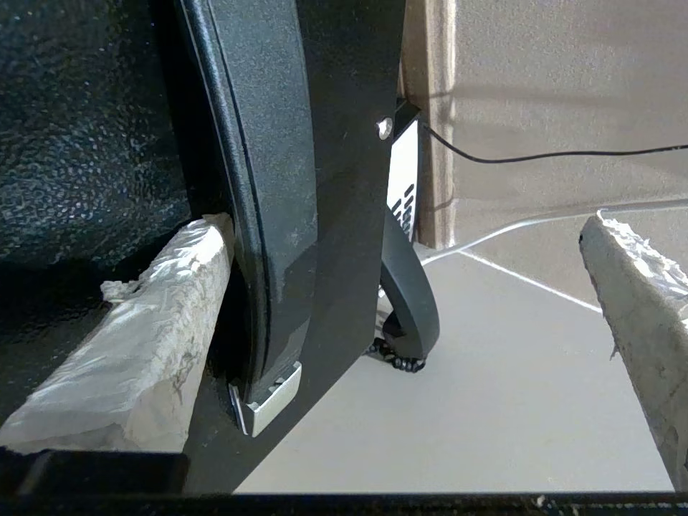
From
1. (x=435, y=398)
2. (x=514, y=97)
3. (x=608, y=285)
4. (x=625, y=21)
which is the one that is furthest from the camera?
(x=435, y=398)

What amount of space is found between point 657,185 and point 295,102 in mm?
330

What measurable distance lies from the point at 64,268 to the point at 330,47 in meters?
0.087

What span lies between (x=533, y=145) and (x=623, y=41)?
10.5 cm

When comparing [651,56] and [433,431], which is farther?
[433,431]

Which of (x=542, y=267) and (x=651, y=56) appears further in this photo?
(x=542, y=267)

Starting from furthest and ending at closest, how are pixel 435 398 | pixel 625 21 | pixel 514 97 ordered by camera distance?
pixel 435 398 → pixel 514 97 → pixel 625 21

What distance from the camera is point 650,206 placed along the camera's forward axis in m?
0.344

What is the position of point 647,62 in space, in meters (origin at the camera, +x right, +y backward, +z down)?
(0.189, -0.276, -0.122)

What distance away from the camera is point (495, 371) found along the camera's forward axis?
0.455 m

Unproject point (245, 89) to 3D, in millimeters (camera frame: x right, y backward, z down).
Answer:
(-20, -96, -34)

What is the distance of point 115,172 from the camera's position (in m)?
0.098

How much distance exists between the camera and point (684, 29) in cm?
25.2

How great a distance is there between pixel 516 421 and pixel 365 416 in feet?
0.477

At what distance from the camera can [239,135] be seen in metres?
0.099

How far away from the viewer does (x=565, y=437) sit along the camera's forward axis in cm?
41.2

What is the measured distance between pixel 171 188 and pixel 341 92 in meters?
0.060

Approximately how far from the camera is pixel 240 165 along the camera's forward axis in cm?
10.2

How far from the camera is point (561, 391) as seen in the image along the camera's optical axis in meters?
0.435

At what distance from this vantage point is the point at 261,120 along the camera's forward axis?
3.97 inches

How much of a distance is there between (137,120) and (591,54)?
303mm

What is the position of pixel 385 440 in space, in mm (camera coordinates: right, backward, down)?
(40, -441, 175)
